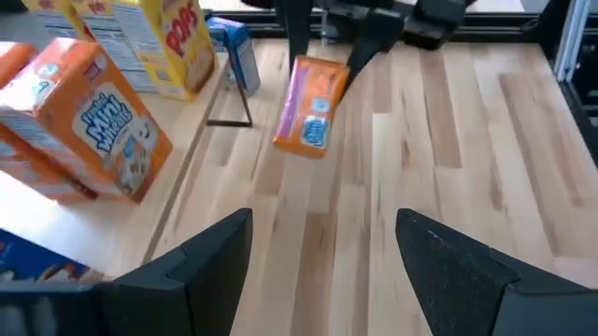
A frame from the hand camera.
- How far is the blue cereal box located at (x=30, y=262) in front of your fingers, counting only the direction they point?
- About 0.060 metres
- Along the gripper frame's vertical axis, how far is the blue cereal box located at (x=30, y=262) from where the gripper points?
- Down: 0.063 metres
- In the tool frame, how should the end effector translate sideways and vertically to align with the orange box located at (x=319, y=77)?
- Right: 0.003 metres, up: 0.044 metres
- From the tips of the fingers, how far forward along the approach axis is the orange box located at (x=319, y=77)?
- About 0.138 metres
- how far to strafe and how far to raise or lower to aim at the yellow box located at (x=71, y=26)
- Left: 0.238 metres, up: 0.089 metres
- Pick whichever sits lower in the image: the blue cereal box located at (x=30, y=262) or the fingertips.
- The blue cereal box located at (x=30, y=262)
